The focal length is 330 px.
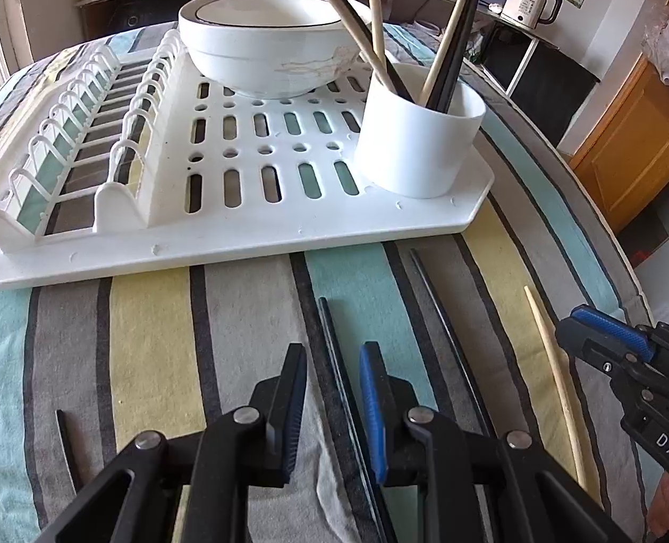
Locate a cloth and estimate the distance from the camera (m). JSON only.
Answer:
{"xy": [90, 425], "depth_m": 0.104}

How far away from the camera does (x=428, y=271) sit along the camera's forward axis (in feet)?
0.58

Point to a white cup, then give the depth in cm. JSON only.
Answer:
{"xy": [416, 142], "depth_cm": 15.7}

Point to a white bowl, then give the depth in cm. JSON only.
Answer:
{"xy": [272, 42], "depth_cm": 16.1}

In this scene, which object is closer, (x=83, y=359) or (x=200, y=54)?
(x=83, y=359)

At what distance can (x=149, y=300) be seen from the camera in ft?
0.46

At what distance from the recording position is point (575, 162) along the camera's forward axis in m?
1.61

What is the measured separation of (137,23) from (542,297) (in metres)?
1.46

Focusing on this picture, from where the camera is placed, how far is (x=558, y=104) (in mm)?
1345

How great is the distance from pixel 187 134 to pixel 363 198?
13.1 centimetres

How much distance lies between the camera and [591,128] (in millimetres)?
1421

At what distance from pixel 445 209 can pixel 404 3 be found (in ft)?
5.02

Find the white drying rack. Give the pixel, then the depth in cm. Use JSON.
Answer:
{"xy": [229, 233], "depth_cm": 15.5}

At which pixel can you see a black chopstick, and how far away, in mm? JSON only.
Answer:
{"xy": [328, 322], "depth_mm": 149}

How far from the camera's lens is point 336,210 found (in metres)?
0.17

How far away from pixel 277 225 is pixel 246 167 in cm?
5.3

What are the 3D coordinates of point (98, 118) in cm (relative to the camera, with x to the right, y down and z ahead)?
(-19.8, -12.8, 19.8)

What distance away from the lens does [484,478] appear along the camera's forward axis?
6.4cm

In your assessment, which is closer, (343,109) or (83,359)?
(83,359)

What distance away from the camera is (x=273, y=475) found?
0.07 m

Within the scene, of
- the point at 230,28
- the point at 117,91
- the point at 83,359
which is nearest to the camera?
the point at 83,359

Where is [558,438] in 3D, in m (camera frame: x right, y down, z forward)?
(0.130, 0.097, 0.138)
